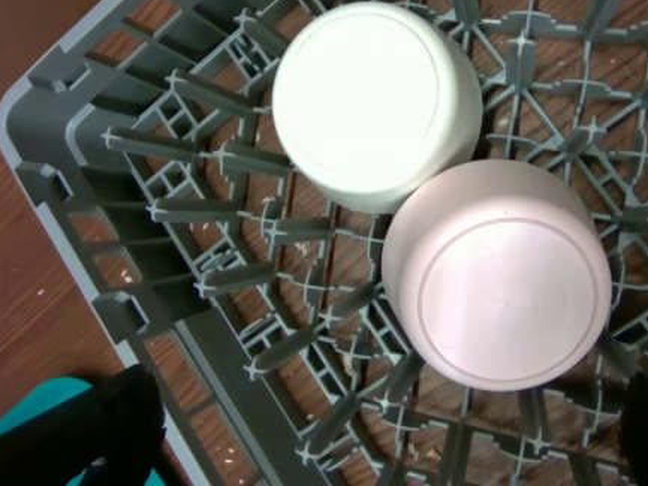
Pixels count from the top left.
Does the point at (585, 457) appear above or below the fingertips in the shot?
below
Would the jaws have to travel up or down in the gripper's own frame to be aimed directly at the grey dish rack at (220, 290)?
down
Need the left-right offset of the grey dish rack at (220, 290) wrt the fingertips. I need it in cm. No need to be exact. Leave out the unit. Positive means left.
+10
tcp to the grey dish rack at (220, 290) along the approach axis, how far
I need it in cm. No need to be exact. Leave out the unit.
17
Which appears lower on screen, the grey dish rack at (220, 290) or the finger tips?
the finger tips
